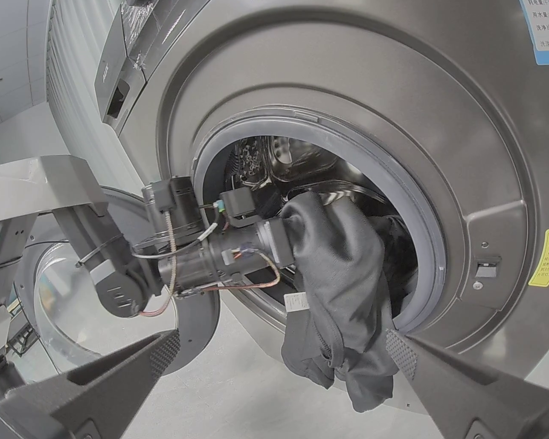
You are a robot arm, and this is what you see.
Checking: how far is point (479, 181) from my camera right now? around 10.4 cm
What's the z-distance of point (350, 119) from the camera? around 13.6 cm
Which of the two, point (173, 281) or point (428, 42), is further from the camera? point (173, 281)
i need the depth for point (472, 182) around 10.8 cm
